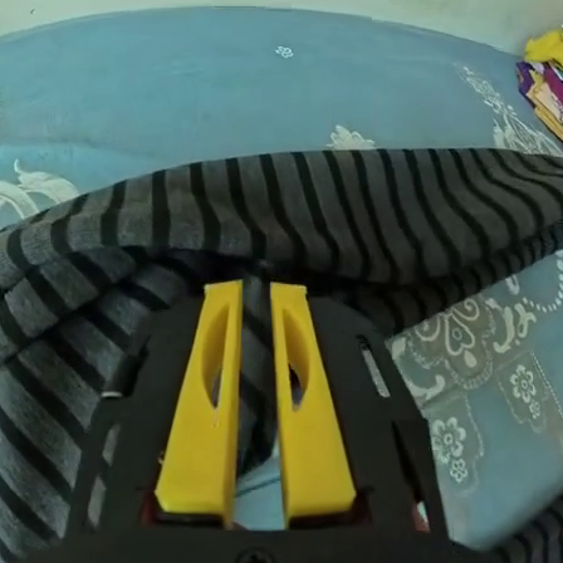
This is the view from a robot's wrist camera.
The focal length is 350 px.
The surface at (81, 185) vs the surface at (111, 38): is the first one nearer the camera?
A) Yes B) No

A) Yes

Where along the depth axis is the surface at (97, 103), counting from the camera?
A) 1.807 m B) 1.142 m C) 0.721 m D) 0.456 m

D) 0.456 m

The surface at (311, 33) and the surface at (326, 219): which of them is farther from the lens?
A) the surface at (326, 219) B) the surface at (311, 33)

B) the surface at (311, 33)

